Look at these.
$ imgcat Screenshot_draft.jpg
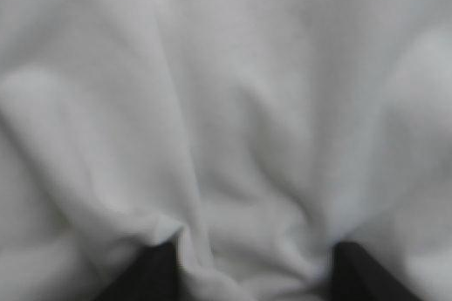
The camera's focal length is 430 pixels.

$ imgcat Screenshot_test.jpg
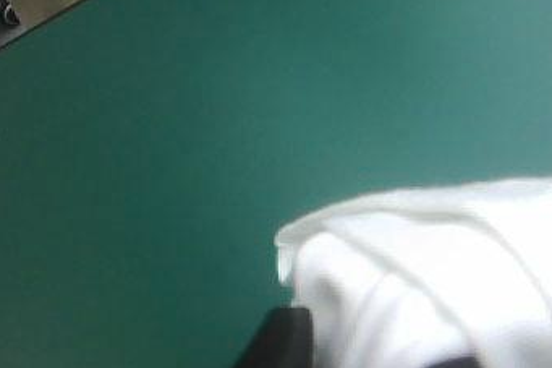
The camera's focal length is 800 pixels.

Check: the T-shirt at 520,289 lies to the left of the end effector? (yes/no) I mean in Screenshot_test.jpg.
No
